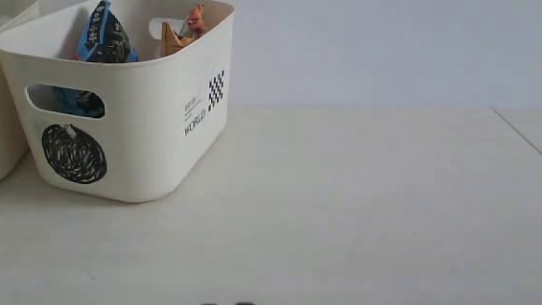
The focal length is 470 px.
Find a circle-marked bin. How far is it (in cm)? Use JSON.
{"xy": [131, 155], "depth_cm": 42.8}
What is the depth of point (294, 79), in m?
0.643
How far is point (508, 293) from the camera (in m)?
0.371
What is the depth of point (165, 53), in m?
0.444
